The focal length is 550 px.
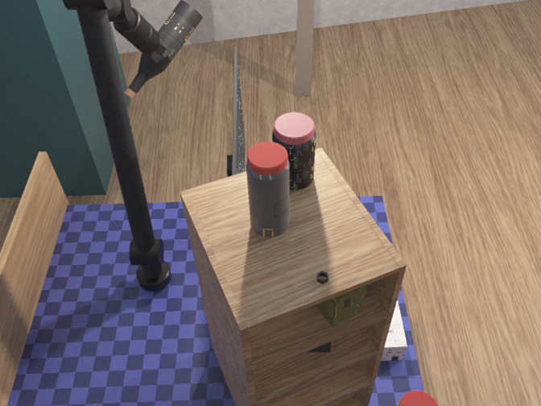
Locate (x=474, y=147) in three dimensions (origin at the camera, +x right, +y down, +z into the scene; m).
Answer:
(1.030, -0.282, 2.766)

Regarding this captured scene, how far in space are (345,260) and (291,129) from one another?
216 mm

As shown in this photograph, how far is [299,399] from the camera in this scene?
1.092 m

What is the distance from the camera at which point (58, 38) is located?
6.788ft

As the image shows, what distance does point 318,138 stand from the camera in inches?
111.67

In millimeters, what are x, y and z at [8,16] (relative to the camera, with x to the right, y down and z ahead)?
(-902, -642, 1924)

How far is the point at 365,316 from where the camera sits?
0.910 meters

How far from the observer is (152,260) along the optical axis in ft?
4.450

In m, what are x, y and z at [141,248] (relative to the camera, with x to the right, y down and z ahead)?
(-0.312, 0.110, 1.341)

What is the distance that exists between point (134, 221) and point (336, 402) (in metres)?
0.612

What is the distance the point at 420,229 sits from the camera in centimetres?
241.9

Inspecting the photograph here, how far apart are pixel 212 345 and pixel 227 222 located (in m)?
0.527

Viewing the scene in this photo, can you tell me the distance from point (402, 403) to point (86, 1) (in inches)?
37.72

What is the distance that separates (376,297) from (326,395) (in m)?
0.283

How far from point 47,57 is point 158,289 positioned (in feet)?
3.632

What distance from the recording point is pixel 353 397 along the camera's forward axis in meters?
1.227

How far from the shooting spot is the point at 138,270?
144.4 cm

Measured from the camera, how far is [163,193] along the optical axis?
259.9 cm
